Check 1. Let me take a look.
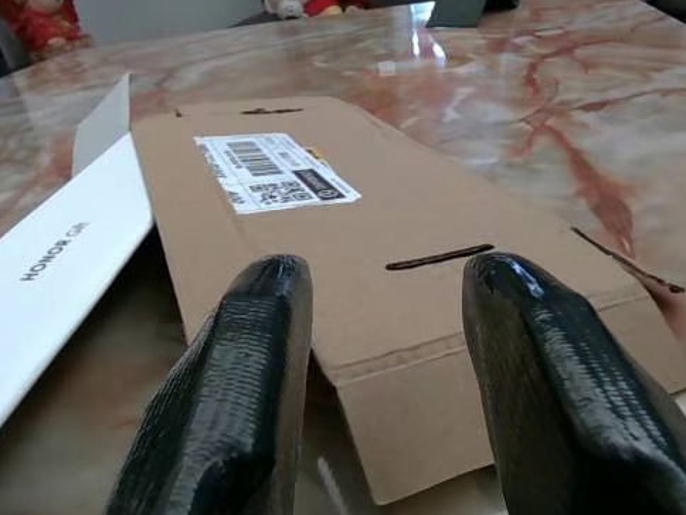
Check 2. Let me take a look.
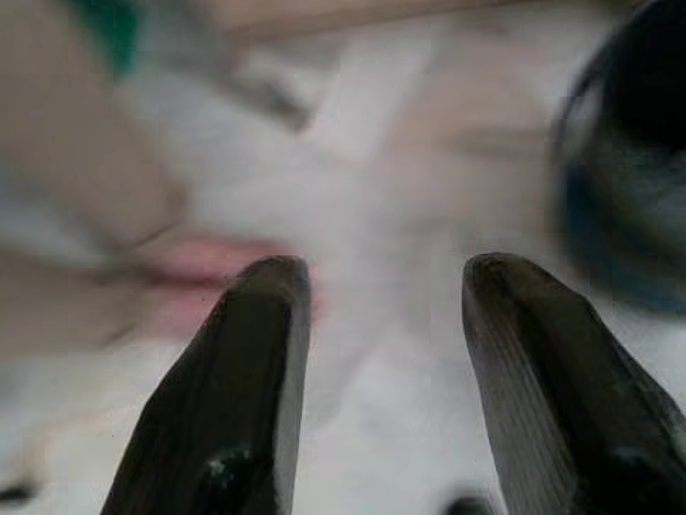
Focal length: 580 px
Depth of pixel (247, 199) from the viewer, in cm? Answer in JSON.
{"estimate_cm": 79.3}
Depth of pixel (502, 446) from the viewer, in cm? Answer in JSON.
{"estimate_cm": 8.4}
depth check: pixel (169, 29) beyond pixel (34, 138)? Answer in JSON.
{"estimate": true}
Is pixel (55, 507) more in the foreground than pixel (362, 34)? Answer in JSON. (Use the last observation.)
{"estimate": true}
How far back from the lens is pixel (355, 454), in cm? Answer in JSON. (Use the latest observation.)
{"estimate_cm": 65.9}
